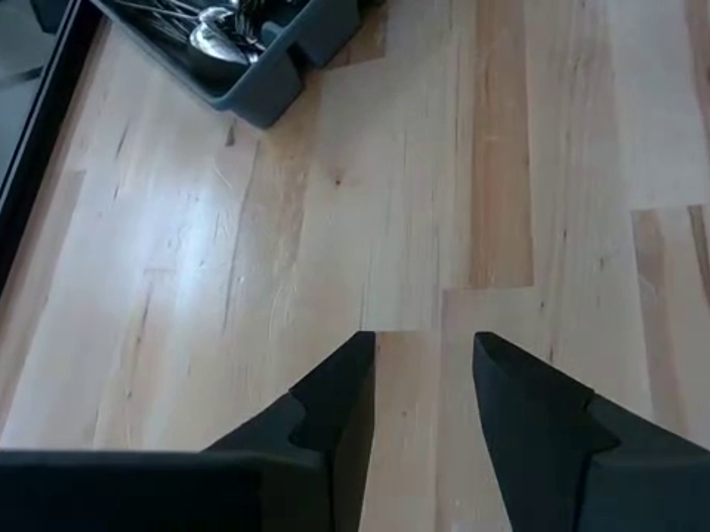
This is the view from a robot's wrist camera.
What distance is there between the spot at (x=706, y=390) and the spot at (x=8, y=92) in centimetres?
308.5
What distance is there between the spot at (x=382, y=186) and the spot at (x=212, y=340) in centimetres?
13.4
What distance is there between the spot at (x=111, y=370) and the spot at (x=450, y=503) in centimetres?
22.8
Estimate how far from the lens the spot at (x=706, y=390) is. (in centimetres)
17.5
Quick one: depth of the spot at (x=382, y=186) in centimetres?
27.3
